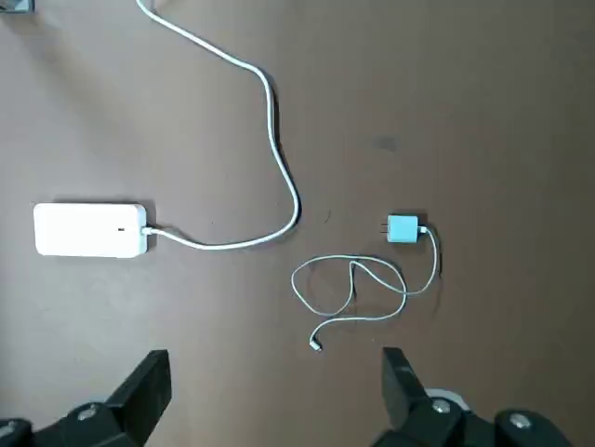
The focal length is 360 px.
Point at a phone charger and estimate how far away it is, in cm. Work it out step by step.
Position in the image: (106, 230)
Edges: (90, 204), (90, 256)
Size in pixels = 256 - 204 = 52 px
Actual size ≈ 8.7 cm
Distance = focal length * actual size / size in pixels = 360 * 8.7 / 52 = 60.2 cm
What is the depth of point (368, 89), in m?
0.571
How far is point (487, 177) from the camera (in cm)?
57.2
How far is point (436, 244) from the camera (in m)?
0.587
